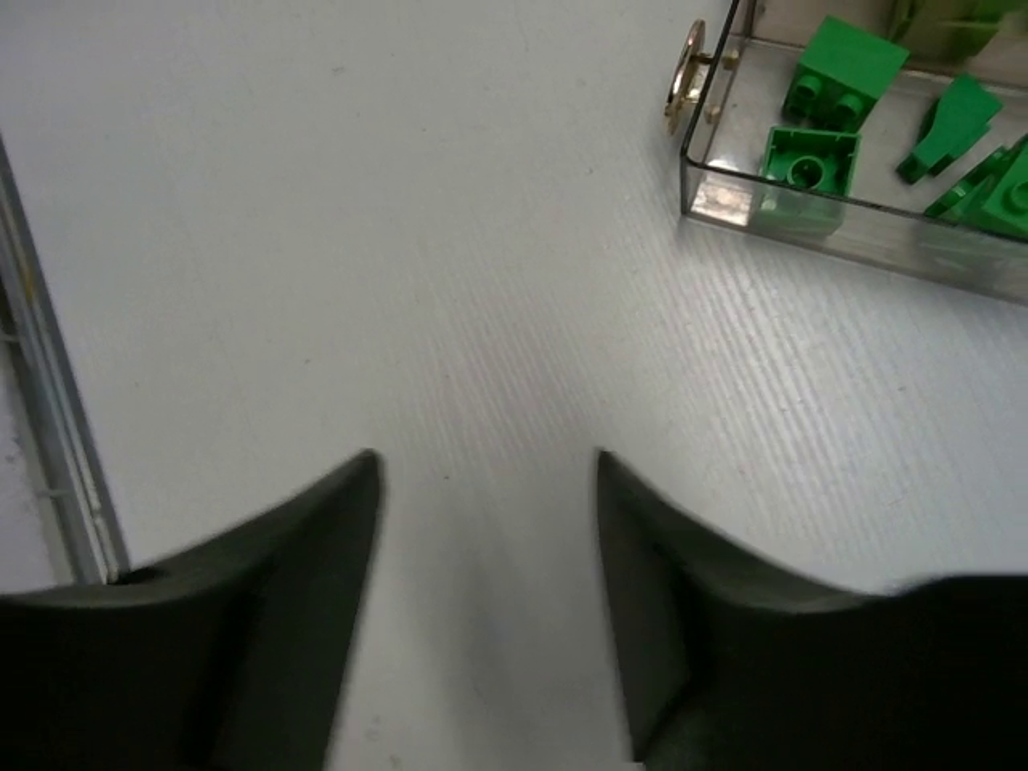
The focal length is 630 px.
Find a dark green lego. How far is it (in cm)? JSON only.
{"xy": [847, 65], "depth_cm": 22.1}
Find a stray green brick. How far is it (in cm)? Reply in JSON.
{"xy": [954, 124], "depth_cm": 22.6}
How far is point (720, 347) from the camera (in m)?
0.26
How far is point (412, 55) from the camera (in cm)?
30.0
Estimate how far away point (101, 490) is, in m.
0.34
